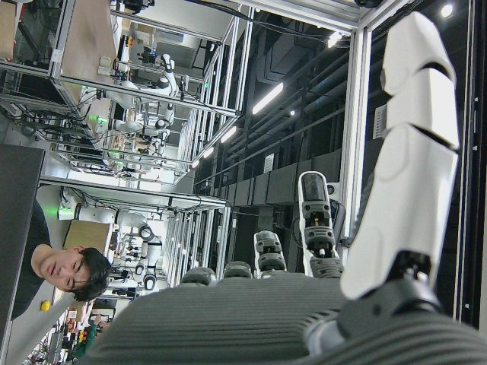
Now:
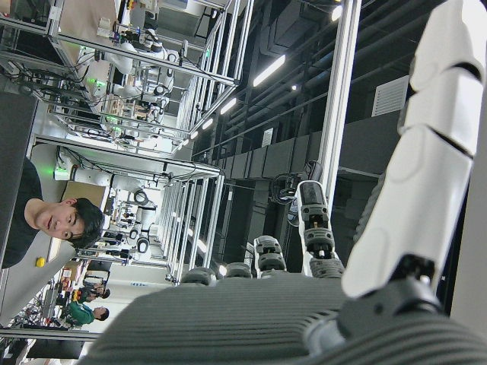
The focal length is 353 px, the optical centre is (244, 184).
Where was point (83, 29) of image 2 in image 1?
[84, 69]
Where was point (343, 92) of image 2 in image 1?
[361, 126]
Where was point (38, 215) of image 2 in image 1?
[43, 261]
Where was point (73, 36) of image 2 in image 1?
[75, 77]
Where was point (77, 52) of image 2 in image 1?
[80, 91]
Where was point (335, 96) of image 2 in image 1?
[352, 130]
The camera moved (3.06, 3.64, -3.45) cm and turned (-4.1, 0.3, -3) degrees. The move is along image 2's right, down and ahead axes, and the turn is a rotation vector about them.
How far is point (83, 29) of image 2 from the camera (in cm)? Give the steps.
Same point in image 1: (84, 69)
Lens distortion: small
With the camera's turn undone = (84, 69) rotated by (4.1, -0.3, 3) degrees = (84, 31)
Disparity in y = 31 - 29 = 2 px, too small to triangulate
Depth by eye: about 270.4 cm
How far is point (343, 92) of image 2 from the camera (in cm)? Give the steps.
Same point in image 1: (361, 126)
Lens distortion: small
With the camera's turn undone = (361, 126) rotated by (4.1, -0.3, 3) degrees = (364, 106)
Disparity in x = 364 - 343 = 21 px
Pixels from centre = 364 - 244 = 120 px
Depth = (focal length * move right - pixels from centre * move ahead) / disparity = (353 * 3.06 - 120 * (-3.45)) / 21 = (1080.18 - (-414)) / 21 = 1494.18 / 21 = 71.2 cm
